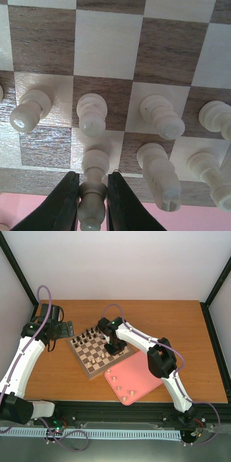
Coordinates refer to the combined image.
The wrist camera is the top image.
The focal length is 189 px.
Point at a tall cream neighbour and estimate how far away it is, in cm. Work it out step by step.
Pixel: (158, 168)
Endpoints: (148, 143), (172, 211)
Size in pixels = √((172 - 148)² + (211 - 143)²) = 72 px
Physical size ≈ 3.8 cm
Distance = focal length × physical size / size in pixels = 189 × 3.8 / 72 = 10.0 cm
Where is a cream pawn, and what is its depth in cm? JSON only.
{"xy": [92, 113], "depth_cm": 8.0}
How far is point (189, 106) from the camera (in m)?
0.102
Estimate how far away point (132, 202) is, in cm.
6.3
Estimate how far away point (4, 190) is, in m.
0.129
